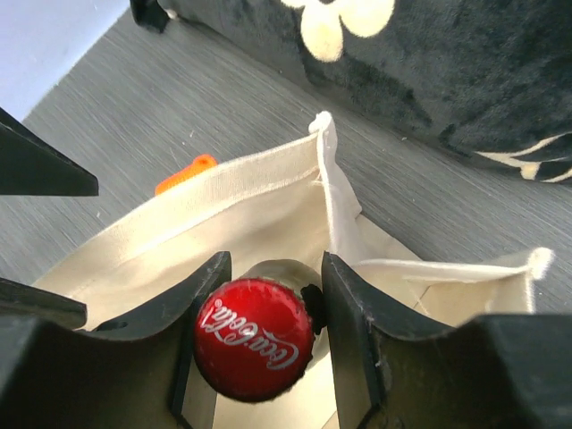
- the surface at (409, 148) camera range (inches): 16.0
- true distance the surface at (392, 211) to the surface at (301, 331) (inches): 13.4
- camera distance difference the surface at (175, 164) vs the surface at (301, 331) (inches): 15.1
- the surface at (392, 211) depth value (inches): 15.5
